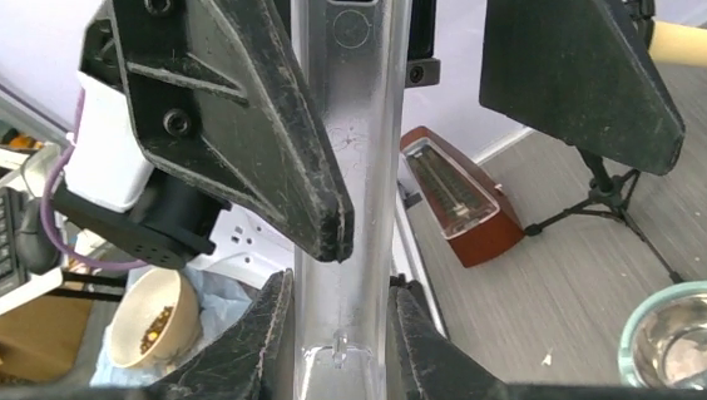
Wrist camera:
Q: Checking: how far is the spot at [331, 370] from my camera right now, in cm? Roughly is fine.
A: The spot at [331, 370] sits about 16 cm away.
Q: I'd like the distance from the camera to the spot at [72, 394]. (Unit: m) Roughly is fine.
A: Depth: 0.03 m.
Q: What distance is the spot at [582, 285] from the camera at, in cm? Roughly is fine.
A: I'd estimate 62 cm.
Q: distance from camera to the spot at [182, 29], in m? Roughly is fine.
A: It's roughly 0.14 m from the lens.
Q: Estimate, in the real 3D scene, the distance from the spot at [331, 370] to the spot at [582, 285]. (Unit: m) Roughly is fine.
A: Around 0.54 m, point to point.
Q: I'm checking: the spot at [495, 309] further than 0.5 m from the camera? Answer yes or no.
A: Yes
